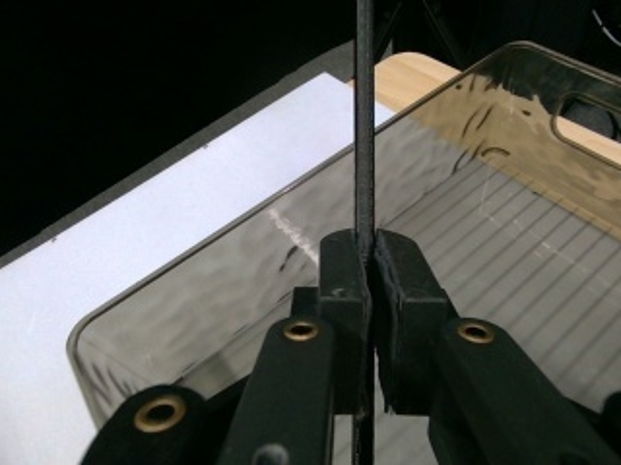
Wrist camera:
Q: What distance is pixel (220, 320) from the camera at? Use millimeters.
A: 214 mm
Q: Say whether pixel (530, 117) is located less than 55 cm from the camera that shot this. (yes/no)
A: yes
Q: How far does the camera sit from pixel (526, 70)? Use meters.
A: 0.233 m
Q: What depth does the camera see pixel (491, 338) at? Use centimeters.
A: 6.7 cm
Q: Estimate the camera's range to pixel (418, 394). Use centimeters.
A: 7.4 cm
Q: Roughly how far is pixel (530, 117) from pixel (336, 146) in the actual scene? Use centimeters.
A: 12.8 cm
